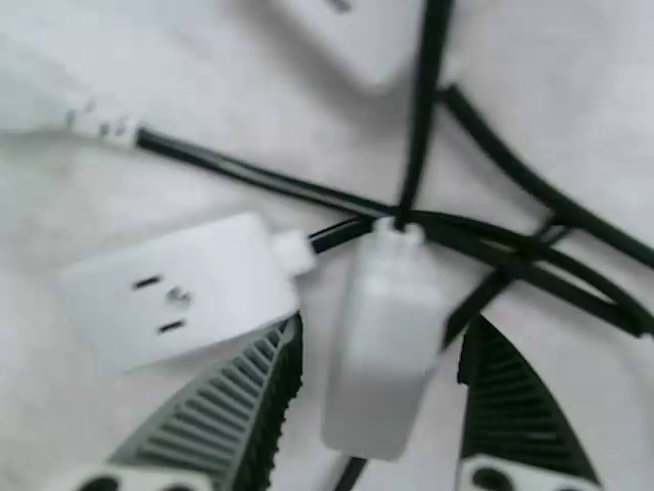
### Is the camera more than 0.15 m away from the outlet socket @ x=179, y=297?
No.

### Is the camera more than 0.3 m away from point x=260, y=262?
No.

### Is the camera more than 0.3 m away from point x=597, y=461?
No.

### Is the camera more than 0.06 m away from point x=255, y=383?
Yes.

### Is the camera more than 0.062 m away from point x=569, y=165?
Yes.

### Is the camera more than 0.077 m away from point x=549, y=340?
Yes.

